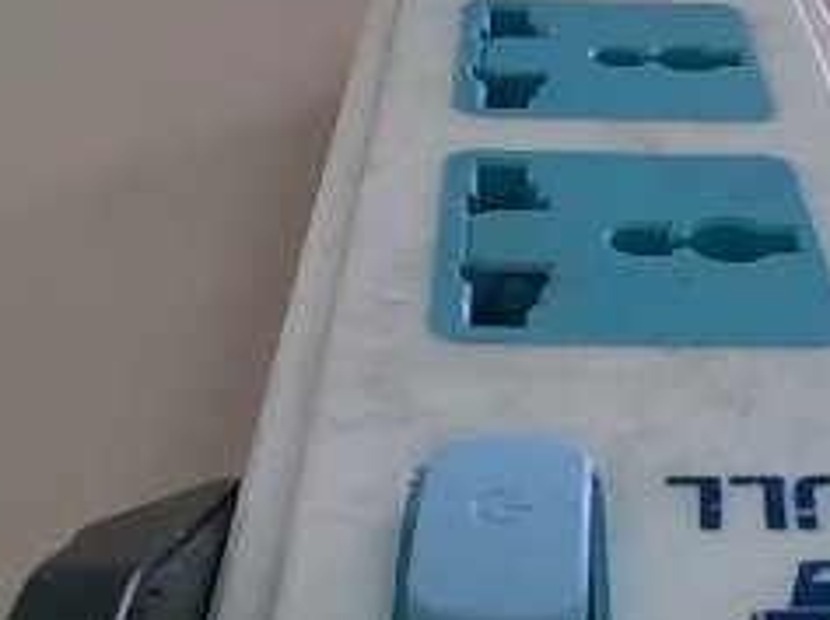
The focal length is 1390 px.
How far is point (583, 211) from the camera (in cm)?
12.3
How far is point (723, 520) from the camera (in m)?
0.090
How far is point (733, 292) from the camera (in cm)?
11.2
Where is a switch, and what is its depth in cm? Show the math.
Pixel: (492, 600)
Opposite edges: (409, 553), (591, 559)
Span in pixels = sqrt((591 - 409)^2 + (559 - 553)^2) = 182 px
Physical span ≈ 1.1 cm
Distance from the camera = focal length * physical span / span in pixels = 1390 * 1.1 / 182 = 8.4 cm
